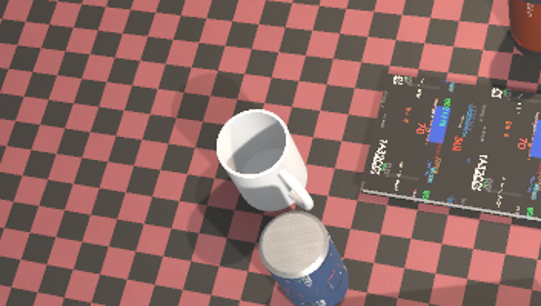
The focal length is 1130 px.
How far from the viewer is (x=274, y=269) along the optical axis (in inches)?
40.36

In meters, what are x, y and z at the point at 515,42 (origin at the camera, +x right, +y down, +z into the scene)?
(0.258, -0.116, 1.187)

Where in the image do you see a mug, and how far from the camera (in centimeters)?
(255, 154), 121.1 centimeters

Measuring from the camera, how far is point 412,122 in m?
1.175

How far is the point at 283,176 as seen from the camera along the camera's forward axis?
1.108 meters

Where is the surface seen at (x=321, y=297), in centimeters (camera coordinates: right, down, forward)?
(5.0, 14.0, 108.2)

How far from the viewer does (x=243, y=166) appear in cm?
120.6

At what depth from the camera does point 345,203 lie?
3.832 ft

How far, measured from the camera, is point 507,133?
3.758ft

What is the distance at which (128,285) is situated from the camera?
118.6 centimetres

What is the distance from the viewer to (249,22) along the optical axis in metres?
1.286
